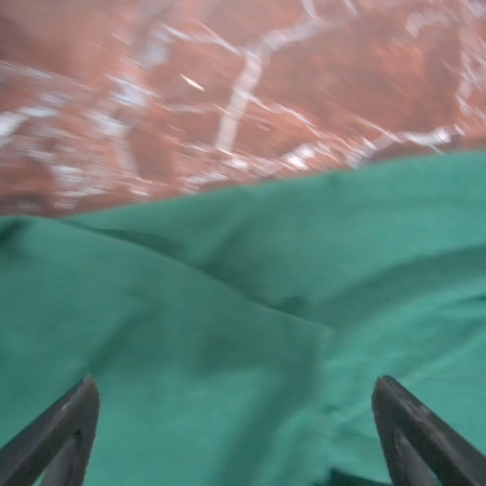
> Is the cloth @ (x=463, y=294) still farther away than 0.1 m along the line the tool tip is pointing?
No.
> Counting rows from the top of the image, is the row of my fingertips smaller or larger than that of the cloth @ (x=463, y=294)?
Larger.
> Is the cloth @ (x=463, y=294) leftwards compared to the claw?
No.
